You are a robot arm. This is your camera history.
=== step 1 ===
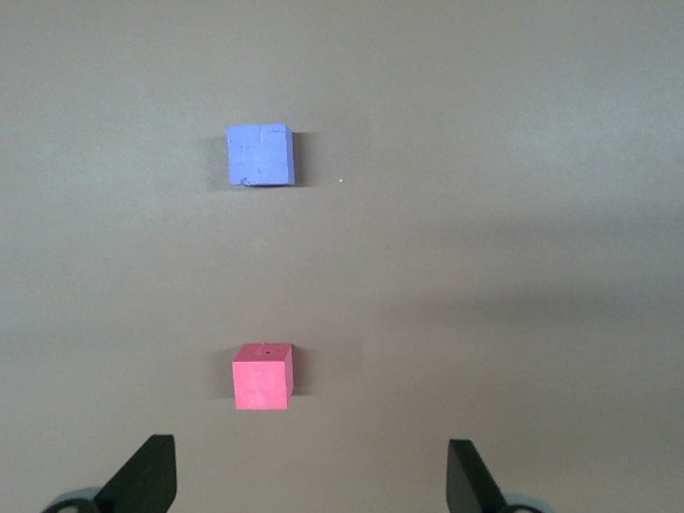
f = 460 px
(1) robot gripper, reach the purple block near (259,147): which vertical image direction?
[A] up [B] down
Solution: A
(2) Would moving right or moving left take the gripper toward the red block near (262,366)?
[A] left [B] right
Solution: A
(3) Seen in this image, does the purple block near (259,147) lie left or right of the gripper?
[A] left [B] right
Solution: A
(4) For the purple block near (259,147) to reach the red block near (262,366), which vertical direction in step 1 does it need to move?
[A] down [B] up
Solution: A
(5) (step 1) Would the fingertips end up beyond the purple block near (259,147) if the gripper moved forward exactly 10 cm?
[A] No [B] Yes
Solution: A
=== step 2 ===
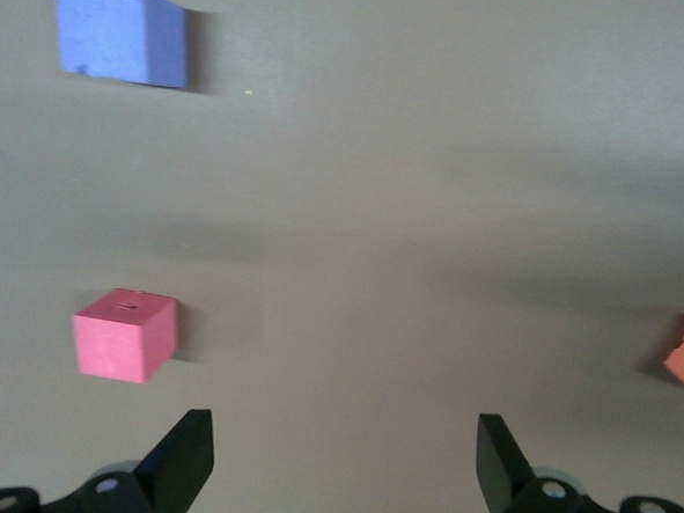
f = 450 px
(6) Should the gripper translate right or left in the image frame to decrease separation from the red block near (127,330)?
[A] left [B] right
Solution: A
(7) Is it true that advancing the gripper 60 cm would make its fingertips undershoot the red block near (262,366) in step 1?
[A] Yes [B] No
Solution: B
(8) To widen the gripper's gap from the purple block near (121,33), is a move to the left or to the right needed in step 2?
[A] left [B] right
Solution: B
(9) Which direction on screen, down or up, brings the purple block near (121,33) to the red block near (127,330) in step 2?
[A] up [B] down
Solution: B
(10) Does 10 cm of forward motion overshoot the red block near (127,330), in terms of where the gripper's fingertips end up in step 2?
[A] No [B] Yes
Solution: A
